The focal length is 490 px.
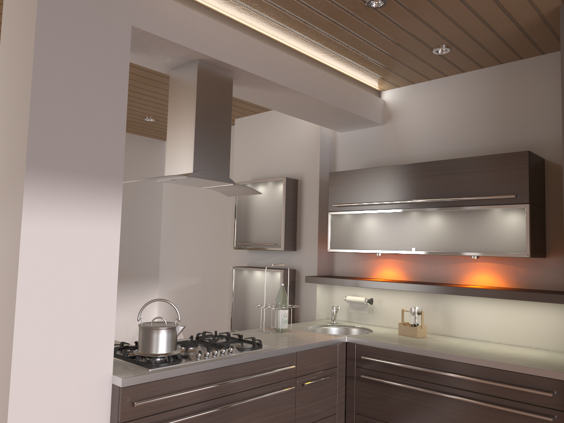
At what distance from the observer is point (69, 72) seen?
196cm

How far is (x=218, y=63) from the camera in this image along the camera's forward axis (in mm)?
2599

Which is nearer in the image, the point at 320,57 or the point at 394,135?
the point at 320,57

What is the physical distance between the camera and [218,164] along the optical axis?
2.62 m

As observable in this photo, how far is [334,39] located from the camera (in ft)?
9.49

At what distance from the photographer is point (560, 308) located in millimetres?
2847

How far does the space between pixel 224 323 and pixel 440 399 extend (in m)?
2.54

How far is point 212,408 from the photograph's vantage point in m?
2.31

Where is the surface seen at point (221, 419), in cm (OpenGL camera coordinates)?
(-29, -102, -238)

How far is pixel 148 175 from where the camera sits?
558 cm

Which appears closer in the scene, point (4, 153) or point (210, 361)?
point (4, 153)

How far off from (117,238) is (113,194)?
19 cm

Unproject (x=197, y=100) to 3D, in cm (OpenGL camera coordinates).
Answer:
(-44, 57, -253)

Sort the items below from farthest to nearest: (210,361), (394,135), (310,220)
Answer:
(310,220) → (394,135) → (210,361)

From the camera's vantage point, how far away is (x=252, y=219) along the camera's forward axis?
4211mm

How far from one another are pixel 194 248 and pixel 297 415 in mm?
2758

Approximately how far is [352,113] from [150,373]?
222 centimetres

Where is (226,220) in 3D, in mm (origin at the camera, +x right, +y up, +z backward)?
(-562, -91, -4912)

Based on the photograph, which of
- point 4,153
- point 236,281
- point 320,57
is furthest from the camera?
point 236,281

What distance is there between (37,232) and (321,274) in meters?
2.46

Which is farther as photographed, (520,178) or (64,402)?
(520,178)

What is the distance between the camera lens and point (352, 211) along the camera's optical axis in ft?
11.5

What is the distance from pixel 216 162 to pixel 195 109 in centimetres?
30
